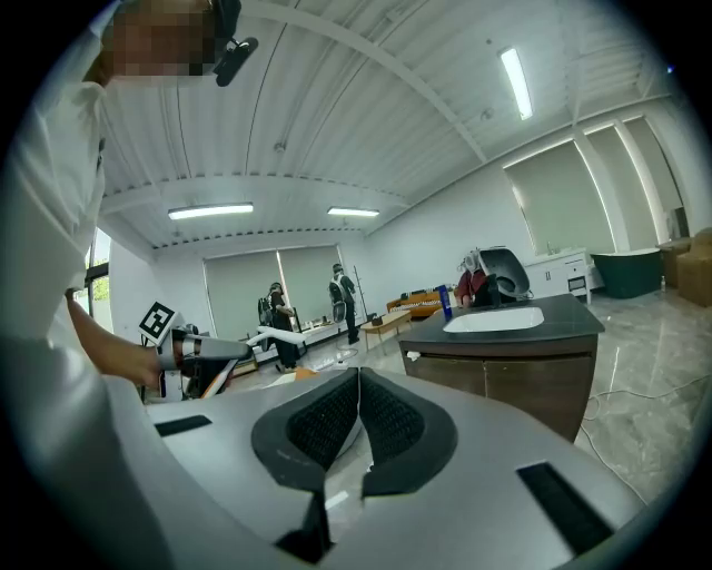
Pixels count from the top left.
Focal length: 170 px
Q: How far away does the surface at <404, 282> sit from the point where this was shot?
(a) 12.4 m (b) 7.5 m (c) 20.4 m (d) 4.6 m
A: d
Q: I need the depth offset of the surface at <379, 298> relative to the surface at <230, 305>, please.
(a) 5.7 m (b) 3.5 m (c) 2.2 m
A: c
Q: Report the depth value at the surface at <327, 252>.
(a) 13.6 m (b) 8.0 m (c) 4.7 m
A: c
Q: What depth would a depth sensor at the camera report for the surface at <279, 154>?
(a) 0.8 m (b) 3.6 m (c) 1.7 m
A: c
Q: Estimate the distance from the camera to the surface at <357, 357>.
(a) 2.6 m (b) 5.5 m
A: a
